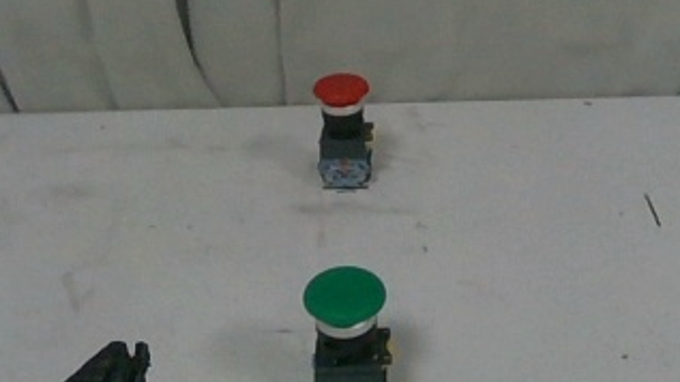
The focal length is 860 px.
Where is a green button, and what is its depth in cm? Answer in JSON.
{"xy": [344, 295], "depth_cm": 39.1}
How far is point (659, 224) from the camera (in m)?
0.563
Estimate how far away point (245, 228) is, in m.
0.572
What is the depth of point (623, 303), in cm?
49.7
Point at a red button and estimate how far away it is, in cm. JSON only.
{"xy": [344, 89], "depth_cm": 58.0}
